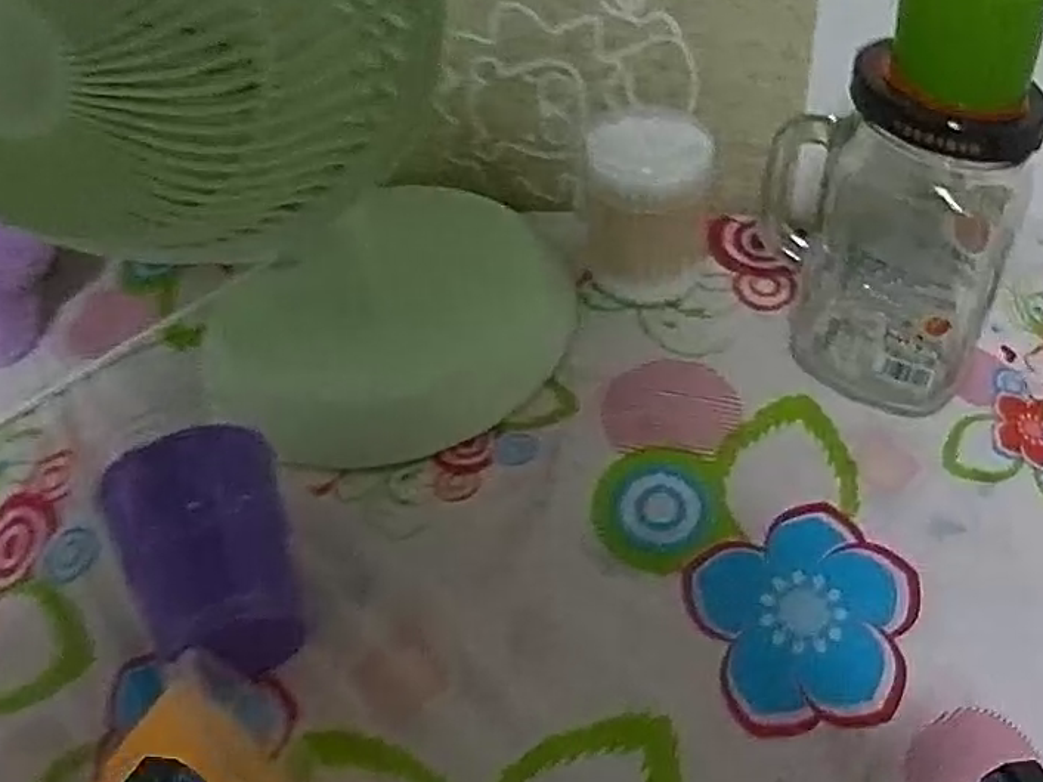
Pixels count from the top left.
Please work out how wide the small container is.
Answer:
approx. 56 mm
Which of the tablecloth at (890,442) and the purple cup is at the front, depth-wise?
Answer:
the purple cup
